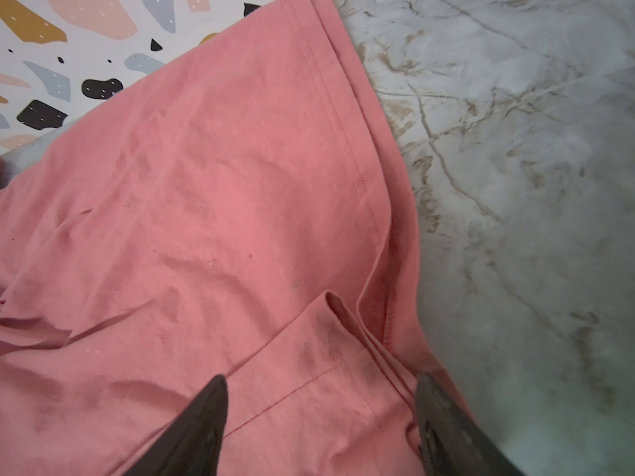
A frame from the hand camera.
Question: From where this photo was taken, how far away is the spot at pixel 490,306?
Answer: Approx. 12.7 cm

